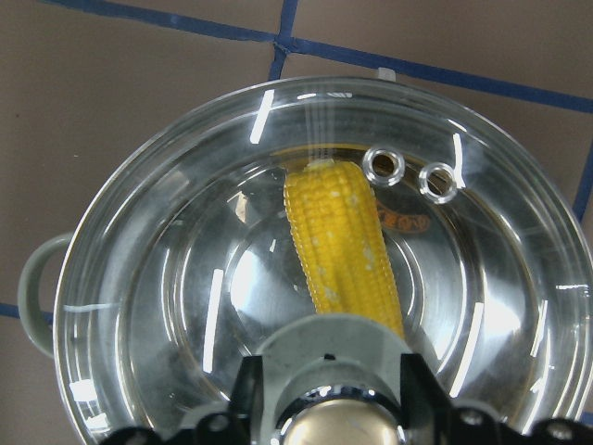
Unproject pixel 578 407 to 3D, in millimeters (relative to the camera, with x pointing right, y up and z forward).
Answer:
(133, -90, 205)

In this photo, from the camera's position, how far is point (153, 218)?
202 millimetres

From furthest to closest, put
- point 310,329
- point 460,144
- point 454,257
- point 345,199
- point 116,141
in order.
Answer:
point 116,141 > point 454,257 > point 345,199 > point 460,144 > point 310,329

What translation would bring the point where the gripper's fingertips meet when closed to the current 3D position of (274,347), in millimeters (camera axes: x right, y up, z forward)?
(-21, 11, 7)

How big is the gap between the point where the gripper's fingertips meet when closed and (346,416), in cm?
2.0

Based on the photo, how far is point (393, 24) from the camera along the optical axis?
0.302 m

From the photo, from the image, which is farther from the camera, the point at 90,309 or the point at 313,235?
the point at 313,235

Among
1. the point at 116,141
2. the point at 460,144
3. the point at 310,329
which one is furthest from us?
the point at 116,141

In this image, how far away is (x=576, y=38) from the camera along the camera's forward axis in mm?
302

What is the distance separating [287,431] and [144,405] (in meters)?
0.109

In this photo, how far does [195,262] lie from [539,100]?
0.267 metres

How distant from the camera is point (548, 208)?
19.4 centimetres

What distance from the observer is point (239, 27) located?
0.303 meters

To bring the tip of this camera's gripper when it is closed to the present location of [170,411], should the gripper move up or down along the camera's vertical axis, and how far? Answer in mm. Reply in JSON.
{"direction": "down", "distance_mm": 45}

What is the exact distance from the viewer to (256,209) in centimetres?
28.0

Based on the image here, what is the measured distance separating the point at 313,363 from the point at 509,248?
0.118 meters

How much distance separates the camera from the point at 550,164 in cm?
31.6

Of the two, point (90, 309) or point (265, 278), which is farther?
point (265, 278)

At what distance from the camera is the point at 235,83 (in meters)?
0.310

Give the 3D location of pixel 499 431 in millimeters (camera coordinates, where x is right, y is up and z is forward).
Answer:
(50, -53, 107)

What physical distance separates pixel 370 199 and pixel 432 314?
0.100 m

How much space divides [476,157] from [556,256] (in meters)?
0.060

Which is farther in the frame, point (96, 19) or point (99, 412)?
point (96, 19)

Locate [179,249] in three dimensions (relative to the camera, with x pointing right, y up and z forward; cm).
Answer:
(-7.2, -1.8, 25.1)

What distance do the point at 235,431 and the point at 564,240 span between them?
16.8 centimetres

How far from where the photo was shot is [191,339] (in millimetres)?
274

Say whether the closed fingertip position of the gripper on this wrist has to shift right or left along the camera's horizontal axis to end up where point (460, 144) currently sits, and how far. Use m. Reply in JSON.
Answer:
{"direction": "right", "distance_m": 0.061}
